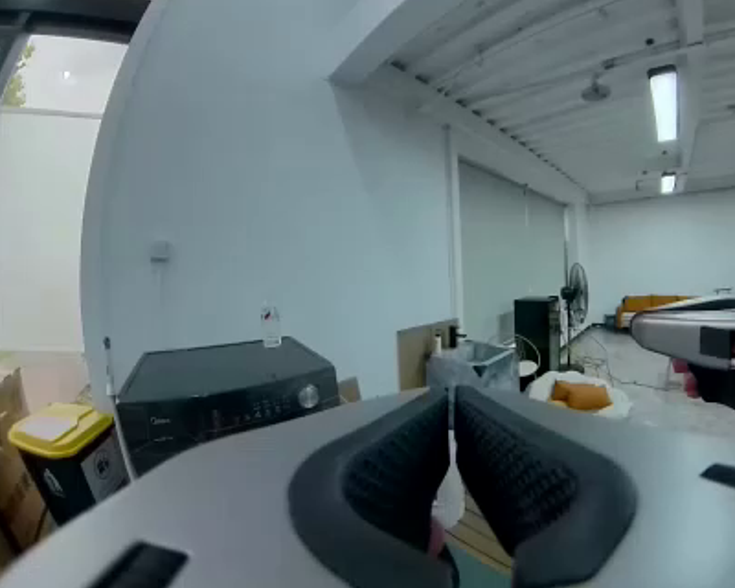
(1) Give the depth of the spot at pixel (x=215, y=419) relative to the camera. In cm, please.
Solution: 74.4 cm
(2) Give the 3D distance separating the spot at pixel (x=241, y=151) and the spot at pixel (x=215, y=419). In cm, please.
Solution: 132.5 cm
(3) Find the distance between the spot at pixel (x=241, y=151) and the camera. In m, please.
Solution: 1.426 m
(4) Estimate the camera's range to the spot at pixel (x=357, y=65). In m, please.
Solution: 1.467 m
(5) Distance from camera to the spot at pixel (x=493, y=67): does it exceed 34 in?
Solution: yes
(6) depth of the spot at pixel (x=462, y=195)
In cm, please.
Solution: 262.0 cm
